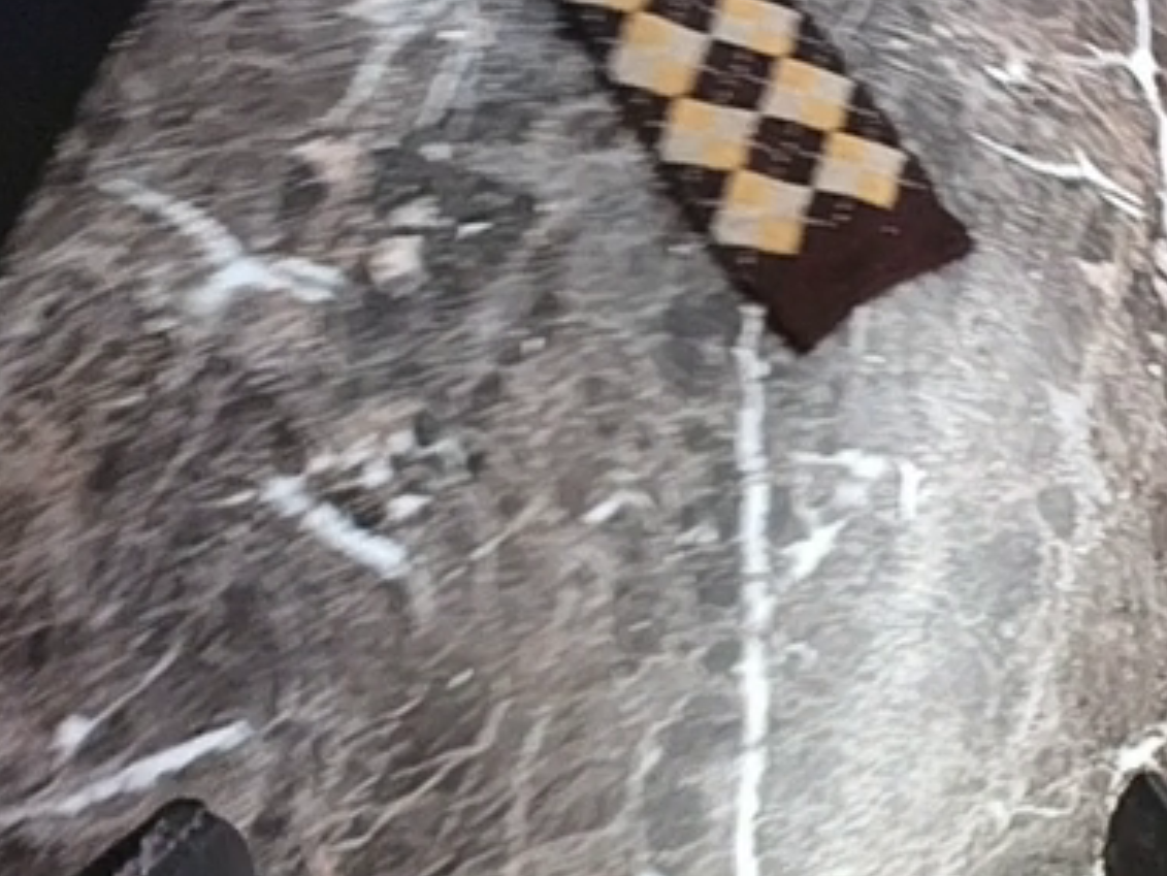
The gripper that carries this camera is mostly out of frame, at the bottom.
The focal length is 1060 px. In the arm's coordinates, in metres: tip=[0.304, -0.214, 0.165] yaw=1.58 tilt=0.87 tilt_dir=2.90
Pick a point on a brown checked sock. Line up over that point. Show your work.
Brown checked sock: pixel (784, 165)
Going straight down, the gripper lands at: (498, 792)
Gap right in the image: about 0.077 m
Gap up in the image: about 0.172 m
Image right, in the arm's axes = (cos(yaw), sin(yaw)) = (cos(1.58), sin(1.58)) = (-0.009, 1.000)
Image up, in the arm's axes = (-sin(yaw), cos(yaw)) = (-1.000, -0.009)
Move = gap right * image right + gap up * image up = 0.077 * (-0.009, 1.000) + 0.172 * (-1.000, -0.009) = (-0.173, 0.075) m
Goal = tip + move = (0.304, -0.214) + (-0.173, 0.075) = (0.131, -0.139) m
Distance to move = sqrt((-0.173)^2 + 0.075^2) = 0.189 m
Already lined up (within 0.02 m)? 0.189 >= 0.02, so no
